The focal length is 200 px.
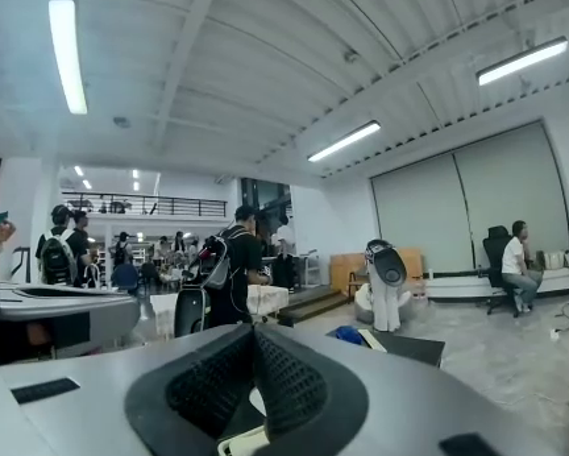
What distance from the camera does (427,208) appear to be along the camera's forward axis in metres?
3.704

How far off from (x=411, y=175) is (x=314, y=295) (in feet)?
10.877

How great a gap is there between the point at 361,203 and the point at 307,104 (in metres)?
2.855

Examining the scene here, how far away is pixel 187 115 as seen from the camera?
2285 millimetres

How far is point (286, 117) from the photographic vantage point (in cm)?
274.0

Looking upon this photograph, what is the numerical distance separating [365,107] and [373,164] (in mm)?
2315

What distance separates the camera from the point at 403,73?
1834 mm

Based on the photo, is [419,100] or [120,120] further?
[419,100]

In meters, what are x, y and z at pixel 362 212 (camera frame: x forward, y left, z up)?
(4.646, -1.848, 0.351)

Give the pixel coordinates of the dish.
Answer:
[237,448]

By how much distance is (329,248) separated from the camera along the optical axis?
531.1cm

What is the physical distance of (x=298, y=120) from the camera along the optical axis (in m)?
2.834

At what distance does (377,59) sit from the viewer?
1757 millimetres

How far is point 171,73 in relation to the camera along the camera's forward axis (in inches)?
57.23

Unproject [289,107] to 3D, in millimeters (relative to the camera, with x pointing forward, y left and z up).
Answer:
(2514, -101, 1650)

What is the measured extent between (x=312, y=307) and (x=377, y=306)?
156.4cm

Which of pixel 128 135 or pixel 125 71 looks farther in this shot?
pixel 128 135

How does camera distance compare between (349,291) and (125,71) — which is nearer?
(125,71)
